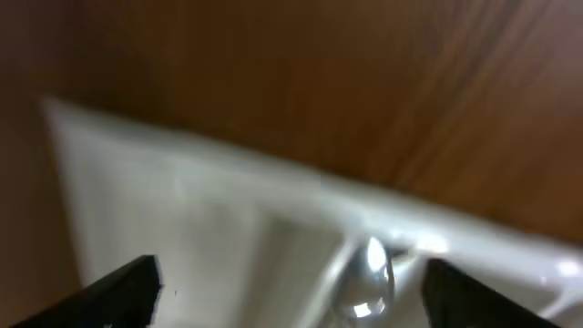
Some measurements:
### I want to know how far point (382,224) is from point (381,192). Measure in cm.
2.3 cm

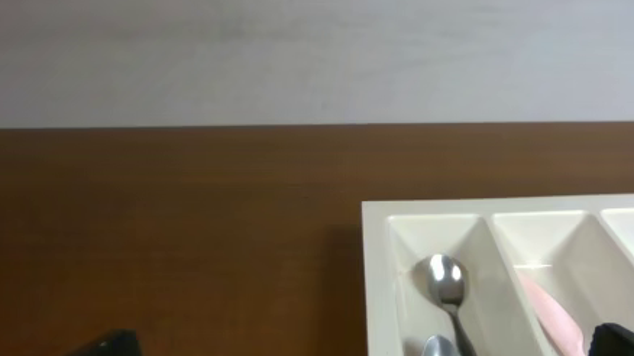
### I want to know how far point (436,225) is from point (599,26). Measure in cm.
37.9 cm

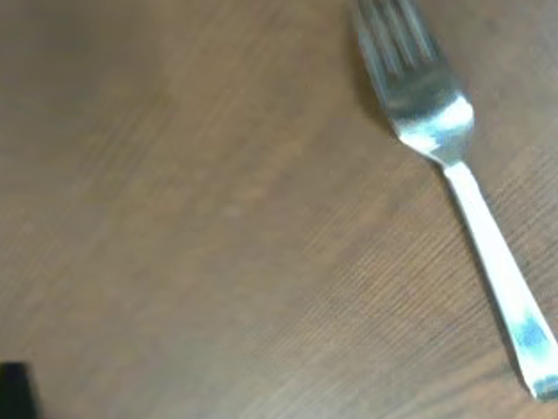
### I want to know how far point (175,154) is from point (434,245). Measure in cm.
11.3 cm

